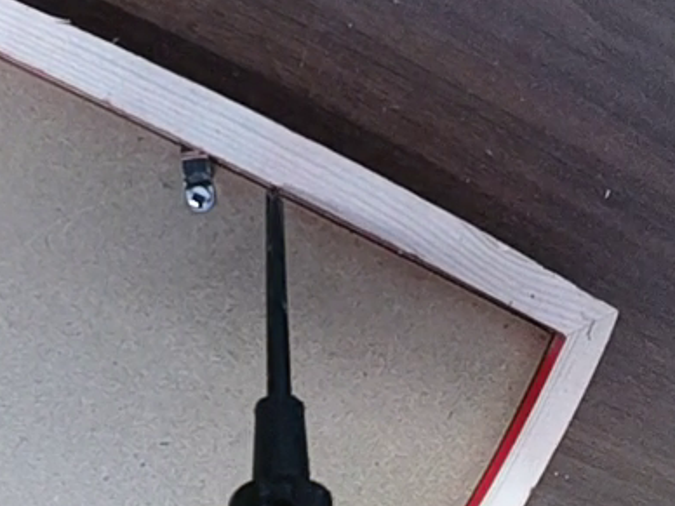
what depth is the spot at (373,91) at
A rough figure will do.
It's about 0.18 meters away.
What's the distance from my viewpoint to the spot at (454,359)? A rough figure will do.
Roughly 0.17 meters from the viewpoint.
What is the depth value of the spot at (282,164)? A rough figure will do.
Close to 0.16 meters.
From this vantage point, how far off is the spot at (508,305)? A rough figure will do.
Somewhere near 0.17 meters.
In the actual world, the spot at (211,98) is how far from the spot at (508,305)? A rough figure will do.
My estimate is 0.10 meters.
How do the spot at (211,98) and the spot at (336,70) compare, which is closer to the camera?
Looks like the spot at (211,98).
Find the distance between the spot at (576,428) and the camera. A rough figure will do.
Somewhere near 0.20 meters.
